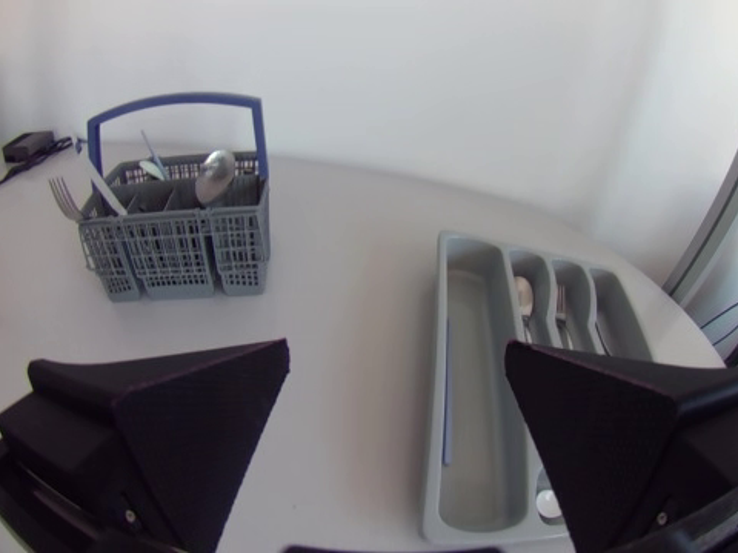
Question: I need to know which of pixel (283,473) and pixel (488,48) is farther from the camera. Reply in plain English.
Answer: It's pixel (488,48).

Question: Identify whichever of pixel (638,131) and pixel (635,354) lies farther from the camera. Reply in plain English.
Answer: Pixel (638,131), I'd say.

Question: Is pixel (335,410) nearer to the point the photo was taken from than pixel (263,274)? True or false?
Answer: True.

